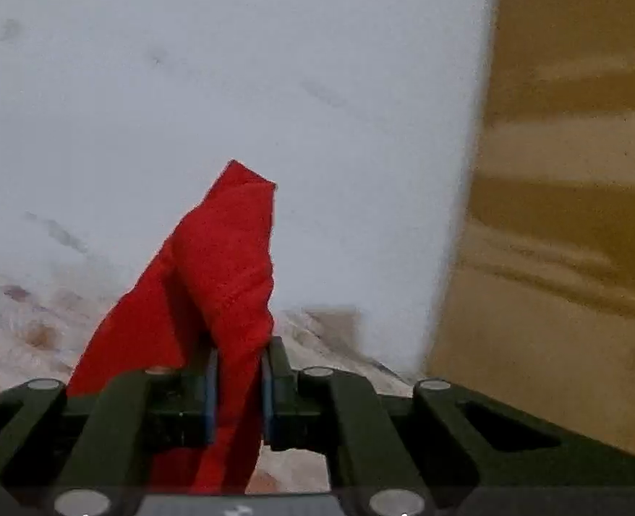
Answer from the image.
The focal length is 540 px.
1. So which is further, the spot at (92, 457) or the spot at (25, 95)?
spot at (25, 95)
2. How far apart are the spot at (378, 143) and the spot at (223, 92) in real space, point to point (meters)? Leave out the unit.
0.48
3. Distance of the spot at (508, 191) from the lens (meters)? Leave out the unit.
1.38
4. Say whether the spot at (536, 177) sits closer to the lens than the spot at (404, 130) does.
yes
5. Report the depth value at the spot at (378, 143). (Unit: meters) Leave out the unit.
1.55
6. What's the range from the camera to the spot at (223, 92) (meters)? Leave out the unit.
1.36
